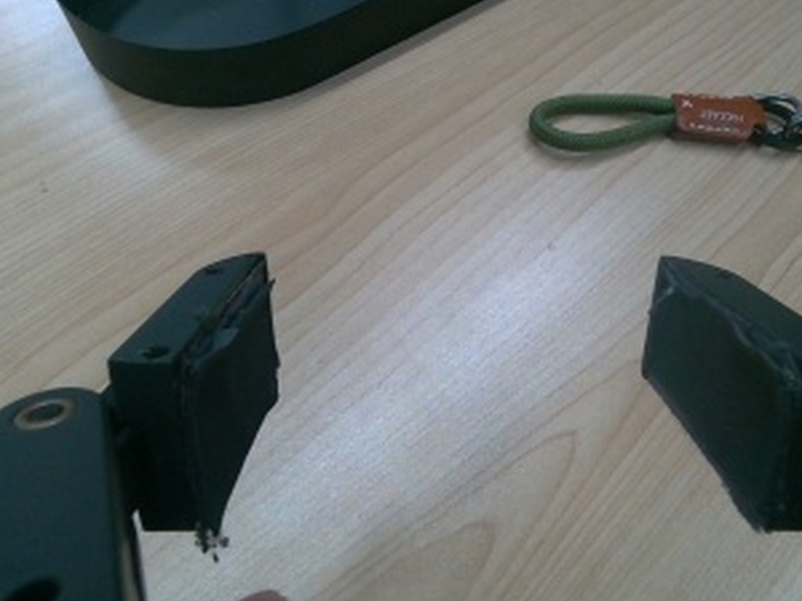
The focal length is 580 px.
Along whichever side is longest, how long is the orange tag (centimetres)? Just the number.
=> 3.8
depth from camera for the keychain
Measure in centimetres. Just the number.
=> 24.6
